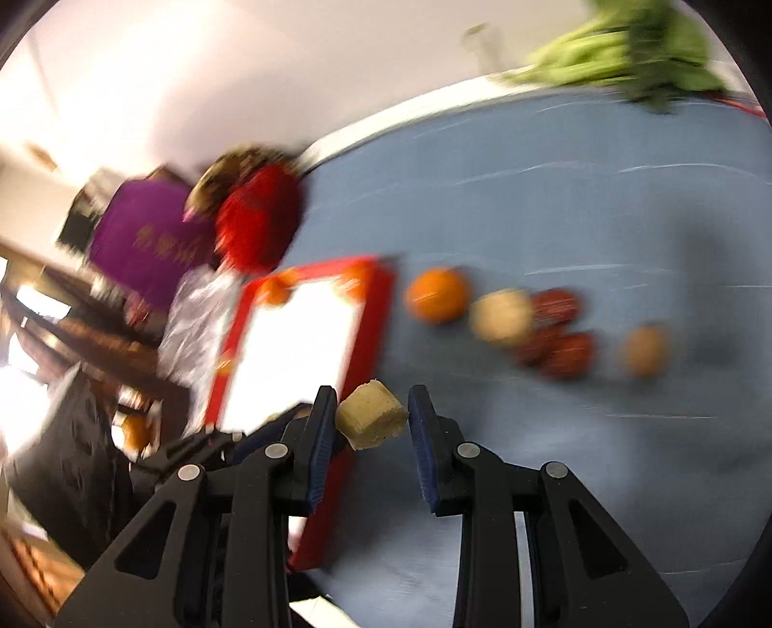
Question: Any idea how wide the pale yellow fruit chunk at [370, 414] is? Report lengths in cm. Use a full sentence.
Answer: Edge to edge, the pale yellow fruit chunk at [370, 414] spans 3 cm.

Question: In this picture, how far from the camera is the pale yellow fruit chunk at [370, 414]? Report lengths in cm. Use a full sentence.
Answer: The pale yellow fruit chunk at [370, 414] lies at roughly 11 cm from the camera.

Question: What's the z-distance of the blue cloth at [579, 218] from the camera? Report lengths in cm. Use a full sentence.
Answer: The depth of the blue cloth at [579, 218] is 14 cm.

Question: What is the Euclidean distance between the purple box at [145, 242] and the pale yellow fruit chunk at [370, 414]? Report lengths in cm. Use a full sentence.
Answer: The distance from the purple box at [145, 242] to the pale yellow fruit chunk at [370, 414] is 59 cm.

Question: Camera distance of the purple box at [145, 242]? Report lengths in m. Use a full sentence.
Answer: The purple box at [145, 242] appears at a camera distance of 0.45 m.

